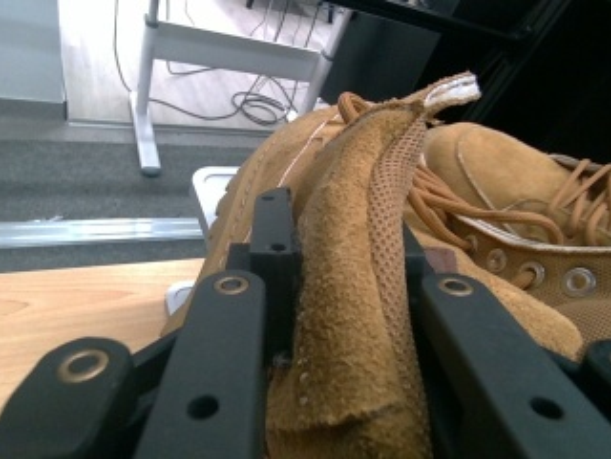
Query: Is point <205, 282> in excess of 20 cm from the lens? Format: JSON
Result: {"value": false}
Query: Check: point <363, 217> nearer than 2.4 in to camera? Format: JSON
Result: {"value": false}
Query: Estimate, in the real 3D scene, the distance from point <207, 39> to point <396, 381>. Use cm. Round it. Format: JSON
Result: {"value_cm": 169}
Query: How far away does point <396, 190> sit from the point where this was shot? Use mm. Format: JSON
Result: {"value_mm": 91}
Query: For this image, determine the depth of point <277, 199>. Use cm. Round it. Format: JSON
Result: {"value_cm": 11}
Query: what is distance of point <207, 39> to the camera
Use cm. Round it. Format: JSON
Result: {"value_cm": 154}
